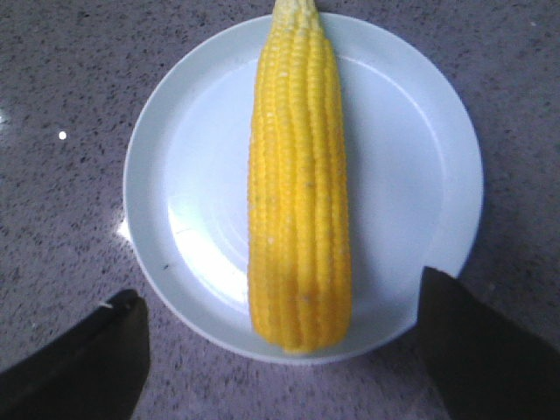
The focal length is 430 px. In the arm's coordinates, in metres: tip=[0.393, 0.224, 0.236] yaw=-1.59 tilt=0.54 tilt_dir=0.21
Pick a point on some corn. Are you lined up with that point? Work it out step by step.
Corn: pixel (300, 276)
Spot straight below the gripper: (309, 299)
Error right in the picture: about -0.003 m
Error up in the picture: about 0.011 m
Picture right, in the arm's axes = (cos(yaw), sin(yaw)) = (cos(-1.59), sin(-1.59)) = (-0.019, -1.000)
Picture up, in the arm's axes = (-sin(yaw), cos(yaw)) = (1.000, -0.019)
Move = error right * picture right + error up * picture up = -0.003 * (-0.019, -1.000) + 0.011 * (1.000, -0.019) = (0.011, 0.003) m
New position = tip + move = (0.393, 0.224) + (0.011, 0.003) = (0.404, 0.227) m
Length of the move = sqrt(0.011^2 + 0.003^2) = 0.011 m
Lined up (within 0.02 m)? 0.011 < 0.02, so yes
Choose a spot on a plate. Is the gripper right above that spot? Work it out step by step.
Plate: pixel (415, 172)
Spot straight below the gripper: (309, 299)
Error right in the picture: about 0.055 m
Error up in the picture: about 0.064 m
Picture right, in the arm's axes = (cos(yaw), sin(yaw)) = (cos(-1.59), sin(-1.59)) = (-0.019, -1.000)
Picture up, in the arm's axes = (-sin(yaw), cos(yaw)) = (1.000, -0.019)
Move = error right * picture right + error up * picture up = 0.055 * (-0.019, -1.000) + 0.064 * (1.000, -0.019) = (0.063, -0.056) m
New position = tip + move = (0.393, 0.224) + (0.063, -0.056) = (0.456, 0.168) m
Length of the move = sqrt(0.063^2 + (-0.056)^2) = 0.084 m
Lined up (within 0.02 m)? 0.084 >= 0.02, so no
